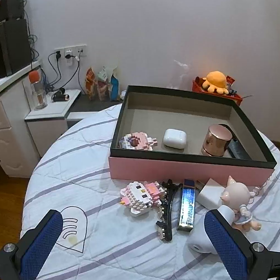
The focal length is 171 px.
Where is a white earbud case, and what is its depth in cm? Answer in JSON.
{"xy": [174, 138], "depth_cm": 30.4}
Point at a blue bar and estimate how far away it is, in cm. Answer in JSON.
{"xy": [187, 206], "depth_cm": 21.9}
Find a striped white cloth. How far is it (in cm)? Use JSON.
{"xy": [108, 262], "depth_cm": 17.5}
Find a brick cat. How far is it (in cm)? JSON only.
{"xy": [141, 195], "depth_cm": 21.6}
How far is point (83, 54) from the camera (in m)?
1.003
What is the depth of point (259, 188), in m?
0.251
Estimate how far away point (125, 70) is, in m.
1.097
